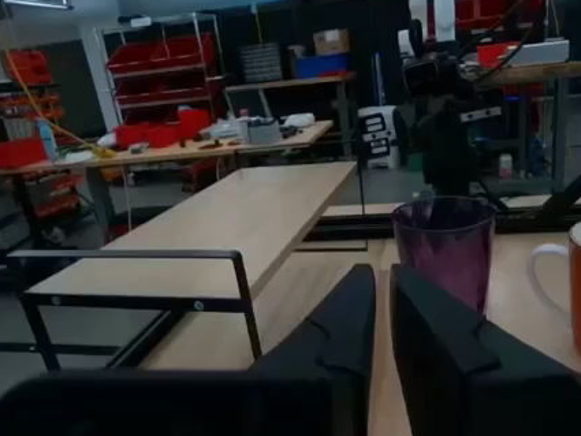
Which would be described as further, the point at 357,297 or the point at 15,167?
the point at 15,167

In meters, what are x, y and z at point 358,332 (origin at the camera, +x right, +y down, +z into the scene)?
(0.011, 0.018, 0.070)

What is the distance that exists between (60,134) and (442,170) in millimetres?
2925

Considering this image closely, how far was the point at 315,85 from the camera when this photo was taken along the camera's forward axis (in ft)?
12.999

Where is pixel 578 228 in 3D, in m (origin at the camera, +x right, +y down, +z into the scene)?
(0.272, 0.011, 0.385)

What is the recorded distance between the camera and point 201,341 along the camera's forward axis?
541 mm

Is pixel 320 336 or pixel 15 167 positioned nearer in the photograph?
pixel 320 336

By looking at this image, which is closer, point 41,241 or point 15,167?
point 15,167

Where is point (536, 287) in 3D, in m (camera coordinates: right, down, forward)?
(0.290, 0.083, 0.489)

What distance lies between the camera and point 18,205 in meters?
3.184

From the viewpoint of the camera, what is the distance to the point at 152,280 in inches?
14.36

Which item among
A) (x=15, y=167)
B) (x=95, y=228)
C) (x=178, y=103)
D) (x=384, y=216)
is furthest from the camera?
(x=178, y=103)

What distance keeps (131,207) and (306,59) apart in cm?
191.3

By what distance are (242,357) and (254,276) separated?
0.628ft

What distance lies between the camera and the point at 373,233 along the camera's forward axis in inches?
30.03

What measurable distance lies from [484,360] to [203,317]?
56.4cm

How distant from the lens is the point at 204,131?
269.2 centimetres

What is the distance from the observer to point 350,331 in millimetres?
69

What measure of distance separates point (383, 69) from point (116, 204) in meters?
2.614

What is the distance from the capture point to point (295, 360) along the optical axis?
2.43 inches

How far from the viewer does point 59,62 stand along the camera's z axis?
460.4cm

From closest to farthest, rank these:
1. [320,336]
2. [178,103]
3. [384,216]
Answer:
1. [320,336]
2. [384,216]
3. [178,103]

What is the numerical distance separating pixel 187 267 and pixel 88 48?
16.528 feet
